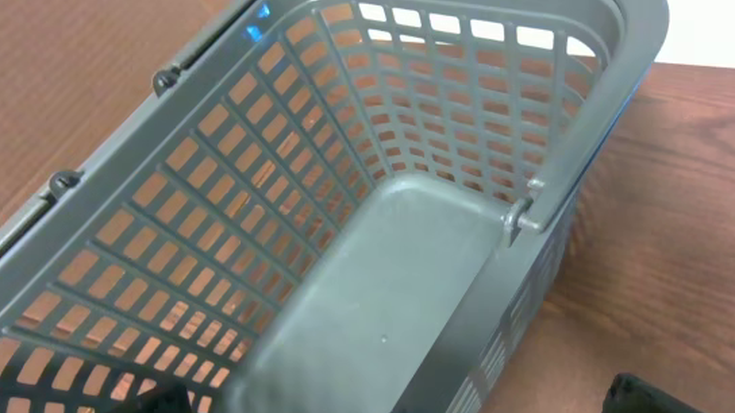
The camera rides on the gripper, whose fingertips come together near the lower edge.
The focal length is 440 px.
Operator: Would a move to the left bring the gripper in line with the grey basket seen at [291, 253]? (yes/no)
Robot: yes
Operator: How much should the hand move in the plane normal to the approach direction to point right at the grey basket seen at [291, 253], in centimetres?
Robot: left: 11.0 cm and down: 14.1 cm
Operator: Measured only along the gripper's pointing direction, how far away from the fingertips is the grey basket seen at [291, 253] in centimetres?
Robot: around 34.0 cm
